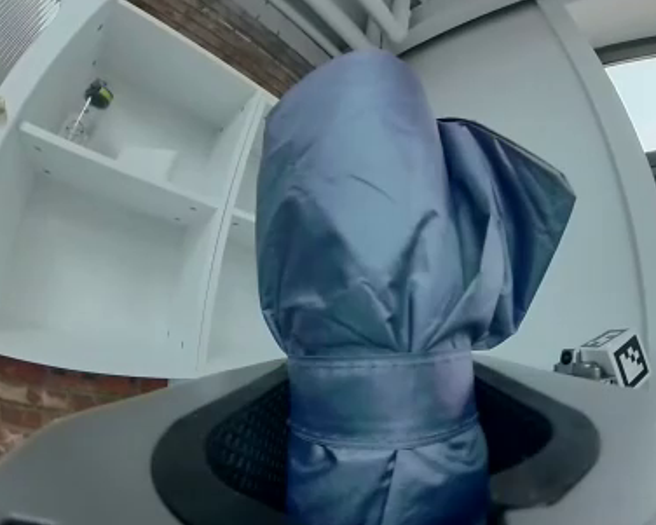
Q: Range to the umbrella at pixel 379,314? (Unit: cm) No need to be exact. Use a full sentence.
A: The camera is separated from the umbrella at pixel 379,314 by 8 cm.
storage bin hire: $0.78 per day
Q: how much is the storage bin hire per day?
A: it's $0.78 per day.
Q: What's the as-the-crow-flies distance from the umbrella at pixel 379,314 to the spot at 435,171? (Unit: cm) No need to be exact. Use a full sentence.
A: The Euclidean distance from the umbrella at pixel 379,314 to the spot at 435,171 measures 5 cm.
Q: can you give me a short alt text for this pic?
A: a folded blue umbrella seen close up from a gripper camera, with white shelves and brick behind it.
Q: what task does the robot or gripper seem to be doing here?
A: handling a folded umbrella
Q: Please tell me the depth of the spot at 283,327 as seen from the camera. (Unit: cm) No need to be exact. Use a full sentence.
A: The spot at 283,327 is at a depth of 10 cm.
Q: camera to the spot at 334,396 distance pls
(Unit: cm) No need to be exact. Use a full sentence.
A: From the viewpoint of this photo, the spot at 334,396 is 8 cm away.
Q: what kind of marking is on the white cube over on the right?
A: it has black and white square marker patterns on it, like a fiducial tag.
